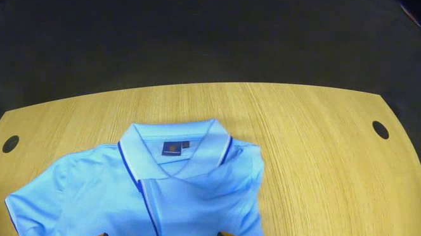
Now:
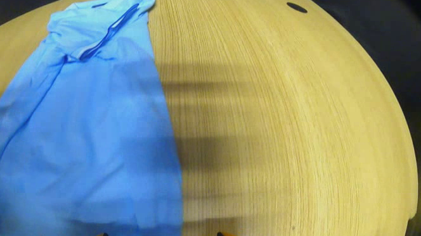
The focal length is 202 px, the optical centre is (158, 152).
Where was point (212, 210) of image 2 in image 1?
out of view
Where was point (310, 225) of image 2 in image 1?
out of view
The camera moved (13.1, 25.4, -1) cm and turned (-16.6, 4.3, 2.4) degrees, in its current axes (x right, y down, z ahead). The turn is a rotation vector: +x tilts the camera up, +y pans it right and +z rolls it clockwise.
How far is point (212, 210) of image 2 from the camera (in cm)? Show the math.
Same point in image 1: out of view, so can't triangulate
Depth ≈ 17.1 cm
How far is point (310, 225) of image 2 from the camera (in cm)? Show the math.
Same point in image 1: out of view, so can't triangulate
Depth ≈ 14.8 cm
